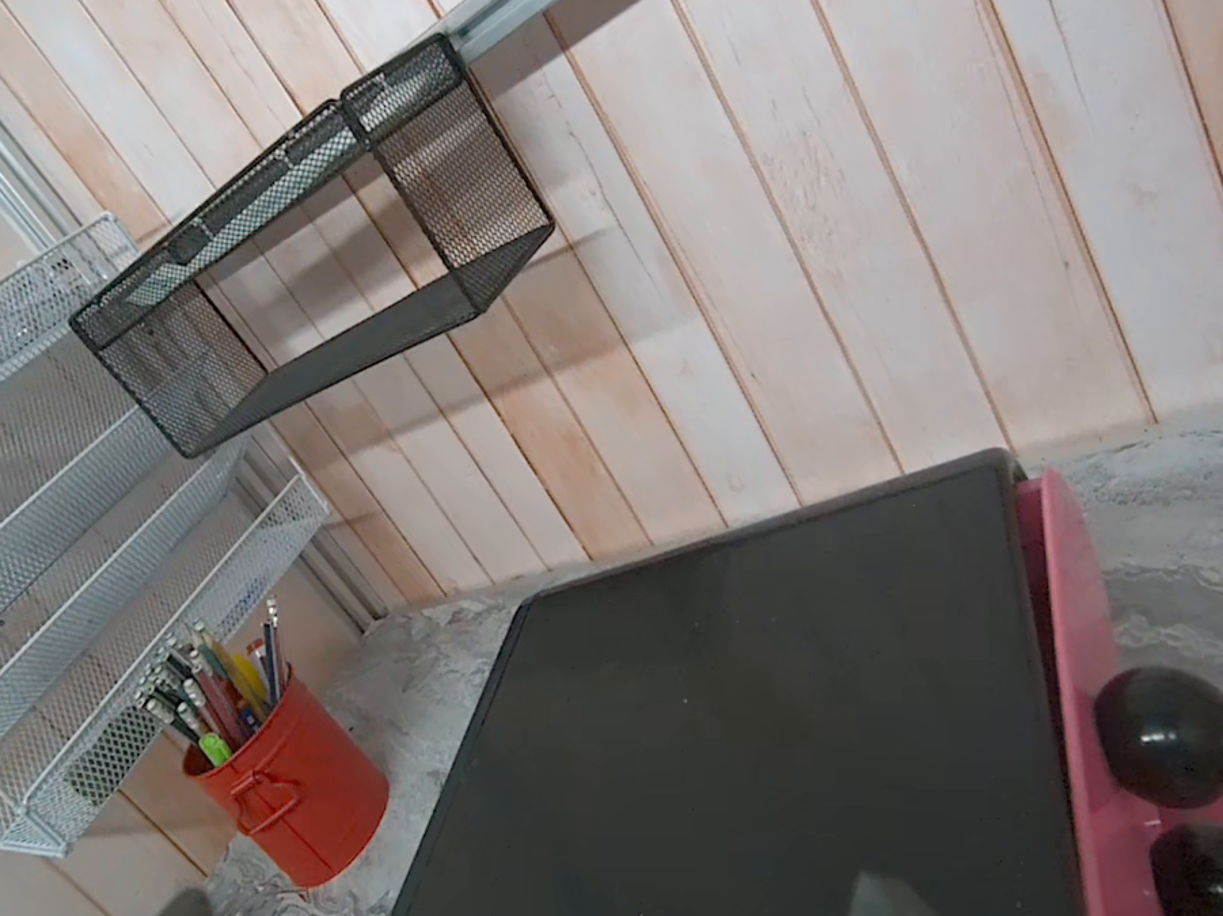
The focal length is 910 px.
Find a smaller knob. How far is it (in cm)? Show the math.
Position in the image: (1173, 740)
Endpoints: (1138, 794), (1196, 678)
Apparent size = √((1196 − 1138)² + (794 − 678)²) = 130 px
Actual size ≈ 3.0 cm
Depth = focal length × actual size ÷ apparent size = 910 × 3.0 ÷ 130 = 21.0 cm
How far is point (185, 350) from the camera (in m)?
0.73
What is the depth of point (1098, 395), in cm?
55.1
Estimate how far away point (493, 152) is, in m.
0.64
